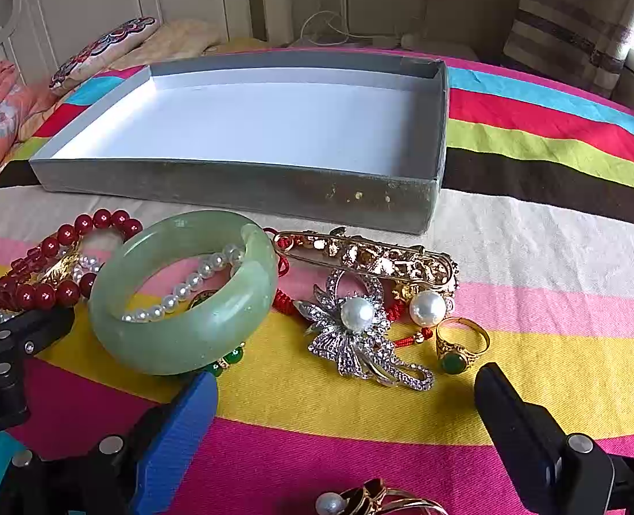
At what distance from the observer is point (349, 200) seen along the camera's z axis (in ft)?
0.497

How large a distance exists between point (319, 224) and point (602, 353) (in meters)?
0.142

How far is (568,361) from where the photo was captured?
0.359 ft

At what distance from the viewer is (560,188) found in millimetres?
176

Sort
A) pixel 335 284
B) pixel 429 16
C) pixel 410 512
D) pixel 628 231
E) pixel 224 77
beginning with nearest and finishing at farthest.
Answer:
1. pixel 410 512
2. pixel 335 284
3. pixel 628 231
4. pixel 224 77
5. pixel 429 16

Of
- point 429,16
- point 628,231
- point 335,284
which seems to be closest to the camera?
point 335,284

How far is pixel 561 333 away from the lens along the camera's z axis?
118 mm

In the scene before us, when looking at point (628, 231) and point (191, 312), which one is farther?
point (628, 231)

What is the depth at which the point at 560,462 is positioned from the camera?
0.055 meters

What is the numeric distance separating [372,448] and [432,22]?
107.6 centimetres

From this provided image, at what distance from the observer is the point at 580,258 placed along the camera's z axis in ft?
0.463

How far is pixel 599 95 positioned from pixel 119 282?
2.122ft

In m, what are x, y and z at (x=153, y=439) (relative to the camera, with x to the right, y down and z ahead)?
(-0.042, 0.044, 0.073)

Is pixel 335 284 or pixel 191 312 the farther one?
pixel 335 284

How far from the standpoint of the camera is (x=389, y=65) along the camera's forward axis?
9.82 inches

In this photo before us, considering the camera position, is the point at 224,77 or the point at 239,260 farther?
the point at 224,77

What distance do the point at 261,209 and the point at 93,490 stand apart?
142 millimetres

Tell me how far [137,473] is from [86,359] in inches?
3.58

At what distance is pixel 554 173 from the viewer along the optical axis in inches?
7.33

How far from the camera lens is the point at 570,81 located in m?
0.525

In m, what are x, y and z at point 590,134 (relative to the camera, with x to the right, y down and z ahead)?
(0.231, -0.111, 0.223)

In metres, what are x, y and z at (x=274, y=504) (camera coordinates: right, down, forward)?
(-0.015, 0.077, 0.091)

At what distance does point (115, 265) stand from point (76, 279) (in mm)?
40
